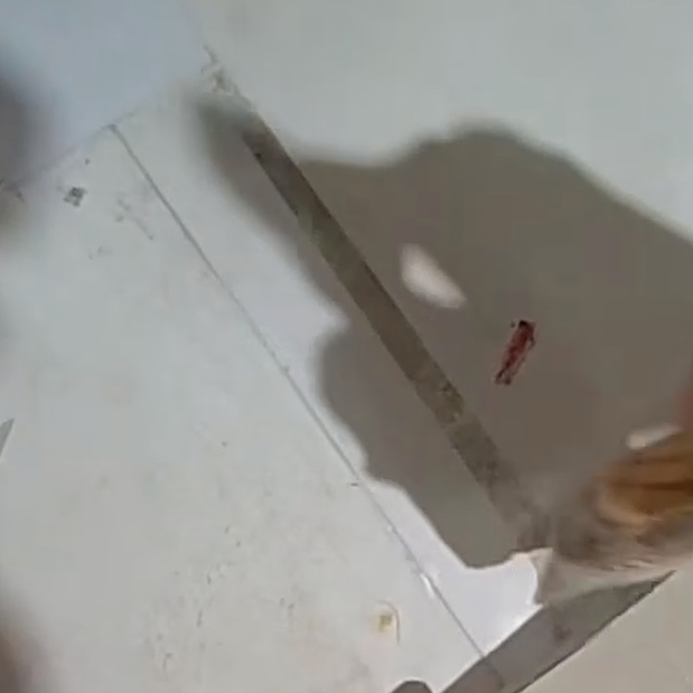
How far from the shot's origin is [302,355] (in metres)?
0.280

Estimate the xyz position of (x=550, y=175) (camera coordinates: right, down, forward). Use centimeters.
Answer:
(6.4, -5.2, 29.3)

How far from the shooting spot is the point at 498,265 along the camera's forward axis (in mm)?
289

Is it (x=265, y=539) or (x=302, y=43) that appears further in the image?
(x=302, y=43)

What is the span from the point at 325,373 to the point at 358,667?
9.1 centimetres

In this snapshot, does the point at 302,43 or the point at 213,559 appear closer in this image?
the point at 213,559

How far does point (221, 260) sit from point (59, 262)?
50mm

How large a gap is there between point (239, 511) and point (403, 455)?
0.176ft

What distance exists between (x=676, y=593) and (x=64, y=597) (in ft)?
0.590

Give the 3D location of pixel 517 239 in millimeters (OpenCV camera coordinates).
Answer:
(54, -32, 290)

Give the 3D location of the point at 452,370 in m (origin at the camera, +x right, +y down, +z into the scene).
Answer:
(0.033, 0.008, 0.282)

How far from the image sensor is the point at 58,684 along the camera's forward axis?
25.8 cm

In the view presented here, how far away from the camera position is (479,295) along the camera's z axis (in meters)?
0.288

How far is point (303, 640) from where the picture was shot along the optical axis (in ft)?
0.857

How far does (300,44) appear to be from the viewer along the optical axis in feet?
0.995

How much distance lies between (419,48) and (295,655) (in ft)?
0.640

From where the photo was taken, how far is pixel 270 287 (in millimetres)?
286

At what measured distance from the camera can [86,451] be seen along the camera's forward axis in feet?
0.900

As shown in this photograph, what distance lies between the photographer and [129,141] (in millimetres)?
298

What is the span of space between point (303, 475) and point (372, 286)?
0.207 ft
